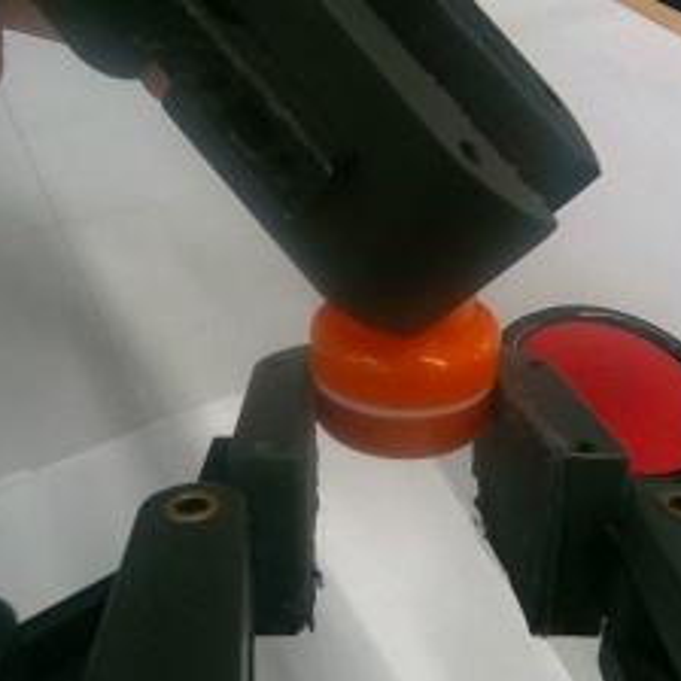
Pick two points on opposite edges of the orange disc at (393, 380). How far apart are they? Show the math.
Actual size ≈ 2.1 cm
Edges: (318, 382), (494, 378)
Apparent size = √((494 − 318)² + (382 − 378)²) = 176 px
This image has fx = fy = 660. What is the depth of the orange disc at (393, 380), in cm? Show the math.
Depth = focal length × actual size ÷ apparent size = 660 × 2.1 ÷ 176 = 7.9 cm
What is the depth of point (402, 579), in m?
0.152
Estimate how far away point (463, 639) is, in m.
0.144
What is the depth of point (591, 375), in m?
0.185
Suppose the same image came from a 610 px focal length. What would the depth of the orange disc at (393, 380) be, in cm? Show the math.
Depth = focal length × actual size ÷ apparent size = 610 × 2.1 ÷ 176 = 7.3 cm
